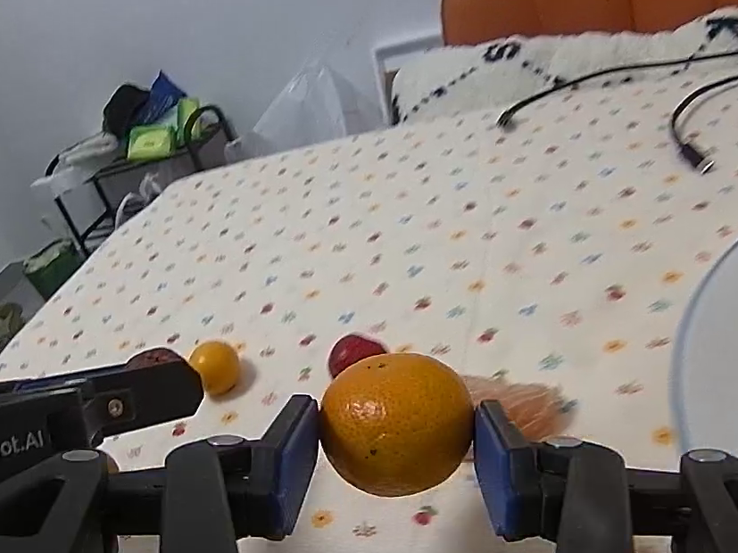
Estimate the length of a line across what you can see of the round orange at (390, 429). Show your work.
True size ≈ 3.1 cm
Edge pixels: (370, 494), (415, 353)
Apparent size = √((415 − 370)² + (494 − 353)²) = 148 px
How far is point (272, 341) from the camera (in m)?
0.32
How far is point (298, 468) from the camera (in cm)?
10.9
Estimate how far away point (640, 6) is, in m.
0.78
